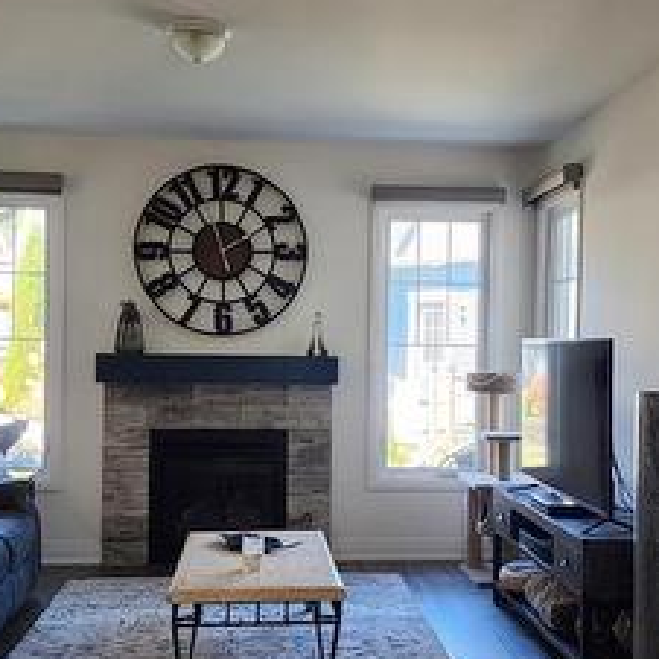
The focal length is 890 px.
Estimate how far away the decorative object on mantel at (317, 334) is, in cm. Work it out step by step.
Endpoints: (316, 311), (324, 356)
Real size ≈ 28.5 cm
Size in the image = √((324 − 316)² + (356 − 311)²) = 46 px
Distance = focal length × real size ÷ size in the image = 890 × 28.5 ÷ 46 = 551.4 cm
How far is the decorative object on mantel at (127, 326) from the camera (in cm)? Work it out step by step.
Endpoints: (128, 299), (128, 353)
Real size ≈ 32.5 cm
Size in the image = 353 − 299 = 54 px
Distance = focal length × real size ÷ size in the image = 890 × 32.5 ÷ 54 = 535.6 cm
